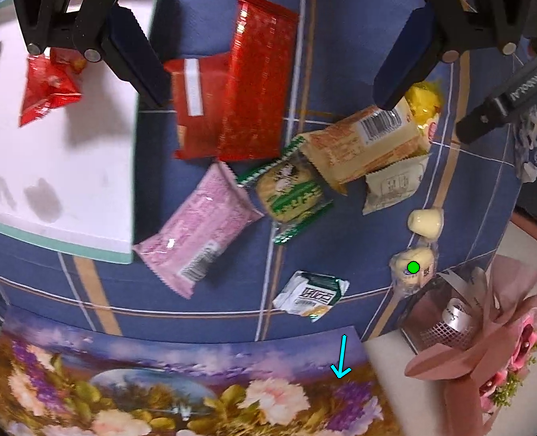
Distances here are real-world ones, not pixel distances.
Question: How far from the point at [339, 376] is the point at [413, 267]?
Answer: They're about 18.5 centimetres apart.

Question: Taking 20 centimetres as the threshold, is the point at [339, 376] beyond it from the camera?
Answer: yep

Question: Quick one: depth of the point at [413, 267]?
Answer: About 26.4 centimetres from the camera.

